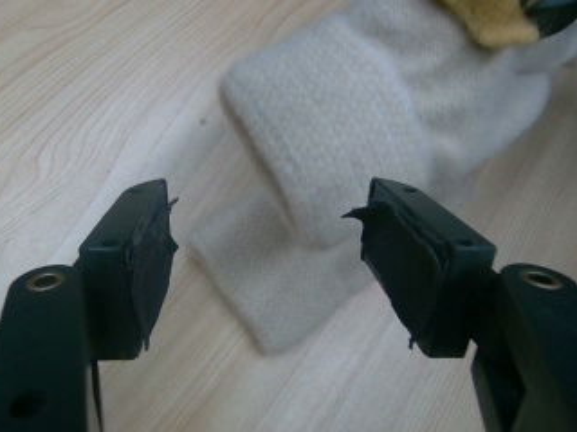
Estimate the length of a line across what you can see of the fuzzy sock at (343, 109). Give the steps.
Physical size ≈ 6.9 cm
Edges: (278, 43), (421, 188)
Size in pixels = sqrt((421 - 278)^2 + (188 - 43)^2) = 204 px
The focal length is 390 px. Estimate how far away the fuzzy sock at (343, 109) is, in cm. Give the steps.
Depth = focal length * physical size / size in pixels = 390 * 6.9 / 204 = 13.2 cm
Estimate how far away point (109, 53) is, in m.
0.241
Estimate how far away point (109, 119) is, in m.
0.224
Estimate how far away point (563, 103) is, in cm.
28.6
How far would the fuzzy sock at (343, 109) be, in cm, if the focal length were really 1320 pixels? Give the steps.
Depth = focal length * physical size / size in pixels = 1320 * 6.9 / 204 = 44.6 cm
